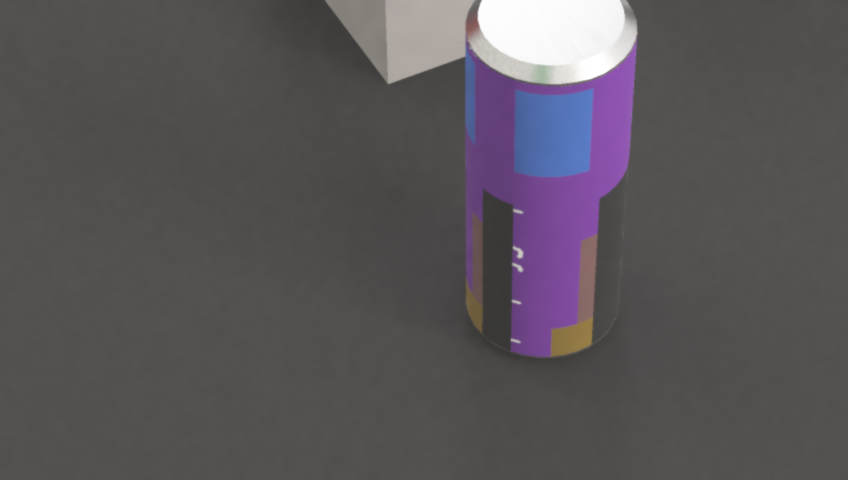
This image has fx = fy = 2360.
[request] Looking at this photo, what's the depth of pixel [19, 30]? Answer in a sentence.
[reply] I'd estimate 92.8 cm.
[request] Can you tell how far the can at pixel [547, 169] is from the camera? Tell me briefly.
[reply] Approximately 73.6 cm.
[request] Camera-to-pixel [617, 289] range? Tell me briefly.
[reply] Estimated at 80.2 cm.
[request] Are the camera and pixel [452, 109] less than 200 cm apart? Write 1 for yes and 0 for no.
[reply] 1
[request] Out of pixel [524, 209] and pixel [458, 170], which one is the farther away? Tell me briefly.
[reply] Farther: pixel [458, 170]
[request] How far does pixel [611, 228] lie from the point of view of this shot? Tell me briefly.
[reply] Maybe 77.0 cm.
